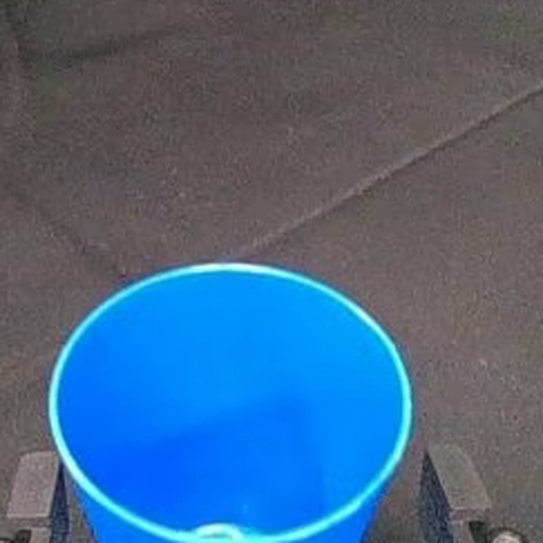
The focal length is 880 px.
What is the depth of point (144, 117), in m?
0.378
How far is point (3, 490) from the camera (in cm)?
23.5
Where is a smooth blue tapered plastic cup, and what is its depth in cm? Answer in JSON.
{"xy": [231, 405], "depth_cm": 20.0}
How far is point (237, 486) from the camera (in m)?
0.214
